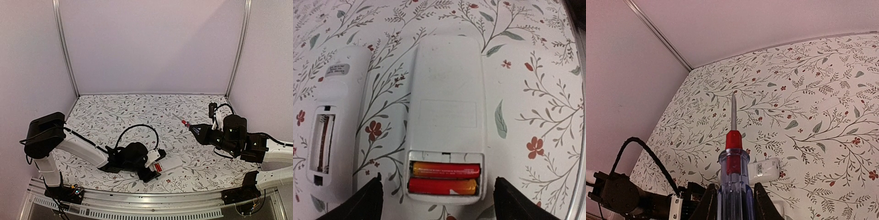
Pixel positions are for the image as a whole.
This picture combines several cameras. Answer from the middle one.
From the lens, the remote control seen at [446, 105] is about 10 centimeters away.
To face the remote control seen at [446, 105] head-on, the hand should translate 1 centimeter right and 4 centimeters up.
